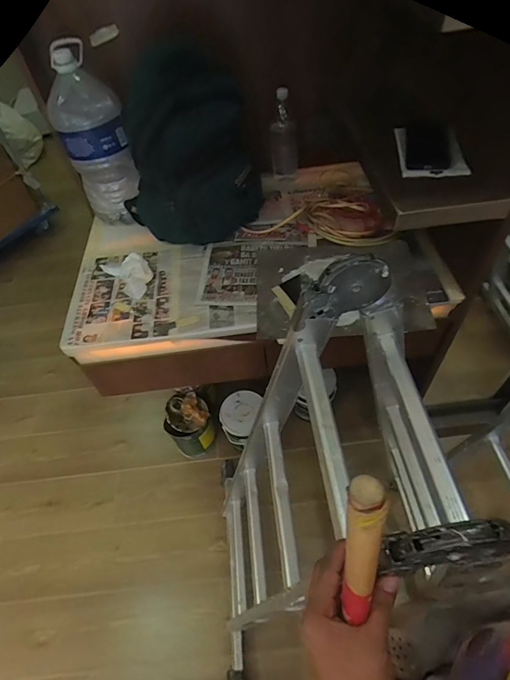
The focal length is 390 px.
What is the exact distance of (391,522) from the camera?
4.590ft

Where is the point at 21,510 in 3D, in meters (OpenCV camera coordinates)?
(-0.915, 0.666, 1.513)

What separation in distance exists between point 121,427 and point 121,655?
77.8 cm

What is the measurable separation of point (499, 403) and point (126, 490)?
4.856 ft

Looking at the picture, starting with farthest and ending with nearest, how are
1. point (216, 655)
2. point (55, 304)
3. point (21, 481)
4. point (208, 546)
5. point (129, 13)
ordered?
point (55, 304) > point (21, 481) > point (208, 546) > point (216, 655) > point (129, 13)

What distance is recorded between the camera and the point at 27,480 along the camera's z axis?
160.4 cm

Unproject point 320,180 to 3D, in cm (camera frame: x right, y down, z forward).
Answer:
(21.3, -52.2, 126.2)

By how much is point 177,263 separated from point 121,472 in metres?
0.997

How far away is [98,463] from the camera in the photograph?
1653mm

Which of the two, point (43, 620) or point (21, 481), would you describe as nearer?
point (43, 620)

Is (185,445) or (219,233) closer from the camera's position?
(219,233)

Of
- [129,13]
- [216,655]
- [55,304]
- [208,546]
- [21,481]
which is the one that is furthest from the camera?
[55,304]

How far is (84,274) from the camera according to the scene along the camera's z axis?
1.049 meters

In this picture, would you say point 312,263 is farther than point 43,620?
No

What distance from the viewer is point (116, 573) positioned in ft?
4.437

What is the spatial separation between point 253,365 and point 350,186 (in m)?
0.631

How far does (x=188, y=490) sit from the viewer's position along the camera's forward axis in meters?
1.486

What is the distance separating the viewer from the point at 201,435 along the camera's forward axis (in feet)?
4.831

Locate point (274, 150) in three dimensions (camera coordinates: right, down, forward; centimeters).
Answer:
(6.3, -61.5, 125.6)

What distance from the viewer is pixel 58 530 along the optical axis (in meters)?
1.445

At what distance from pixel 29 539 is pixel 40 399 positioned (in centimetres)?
62.0

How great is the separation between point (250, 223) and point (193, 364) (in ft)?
1.435

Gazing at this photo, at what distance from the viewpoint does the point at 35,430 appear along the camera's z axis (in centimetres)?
172.7
